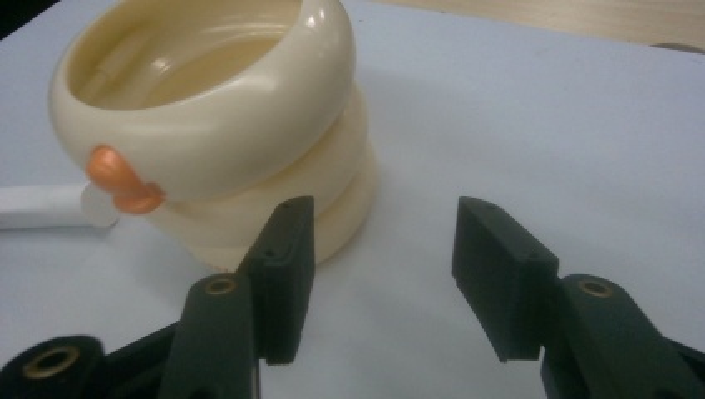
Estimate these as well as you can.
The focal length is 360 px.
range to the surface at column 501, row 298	0.08 metres
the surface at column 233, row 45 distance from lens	0.15 metres
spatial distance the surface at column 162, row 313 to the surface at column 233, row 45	0.13 metres
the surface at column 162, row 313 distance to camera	0.17 metres
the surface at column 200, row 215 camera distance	0.12 metres
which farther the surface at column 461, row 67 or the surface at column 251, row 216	the surface at column 461, row 67
